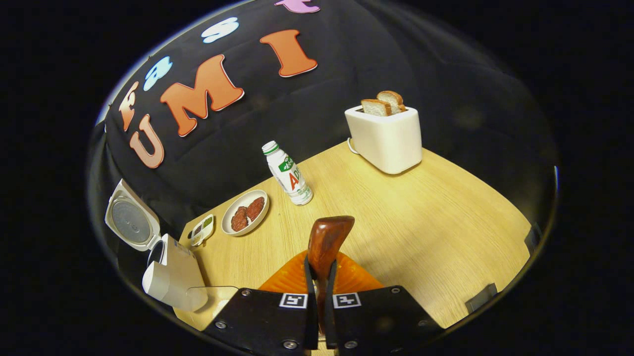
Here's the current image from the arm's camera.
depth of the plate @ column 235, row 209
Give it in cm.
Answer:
52.6 centimeters
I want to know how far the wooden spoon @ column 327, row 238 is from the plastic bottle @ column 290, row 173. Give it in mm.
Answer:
270 millimeters
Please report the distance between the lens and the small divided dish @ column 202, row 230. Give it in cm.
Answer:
50.4 centimeters
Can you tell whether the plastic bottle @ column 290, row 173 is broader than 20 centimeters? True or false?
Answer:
False
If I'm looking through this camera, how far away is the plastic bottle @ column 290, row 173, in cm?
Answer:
35.6 centimeters
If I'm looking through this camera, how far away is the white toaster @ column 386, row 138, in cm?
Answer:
28.7 centimeters
